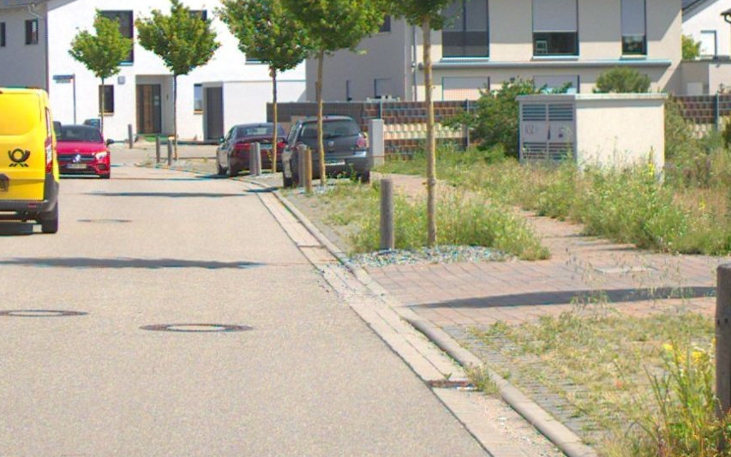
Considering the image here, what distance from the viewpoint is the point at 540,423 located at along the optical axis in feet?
49.8

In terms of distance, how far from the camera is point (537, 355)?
19.0 metres

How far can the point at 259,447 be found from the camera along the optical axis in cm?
1395

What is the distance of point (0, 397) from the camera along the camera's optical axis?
16.3 metres

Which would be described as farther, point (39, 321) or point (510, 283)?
point (510, 283)

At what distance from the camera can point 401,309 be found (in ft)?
80.7

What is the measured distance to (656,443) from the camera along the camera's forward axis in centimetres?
1255

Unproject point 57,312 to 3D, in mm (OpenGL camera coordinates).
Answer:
(-2510, -680, -23874)

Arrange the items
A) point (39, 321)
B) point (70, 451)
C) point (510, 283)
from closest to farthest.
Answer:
point (70, 451) → point (39, 321) → point (510, 283)

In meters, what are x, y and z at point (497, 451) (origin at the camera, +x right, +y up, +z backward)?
(0.62, -1.05, -13.95)

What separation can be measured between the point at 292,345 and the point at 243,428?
5.26m

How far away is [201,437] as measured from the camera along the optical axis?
1439cm

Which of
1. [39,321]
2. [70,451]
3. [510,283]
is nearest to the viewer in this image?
[70,451]

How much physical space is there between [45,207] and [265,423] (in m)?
24.7

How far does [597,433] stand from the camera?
14.5 m

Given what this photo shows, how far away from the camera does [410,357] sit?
764 inches

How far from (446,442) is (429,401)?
208 centimetres

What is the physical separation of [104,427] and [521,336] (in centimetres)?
619

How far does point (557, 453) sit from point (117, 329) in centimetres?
833

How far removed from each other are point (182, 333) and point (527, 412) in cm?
615

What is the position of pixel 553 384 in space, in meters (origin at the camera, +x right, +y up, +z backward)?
(1.08, -0.89, -16.99)

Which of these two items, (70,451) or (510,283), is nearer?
(70,451)
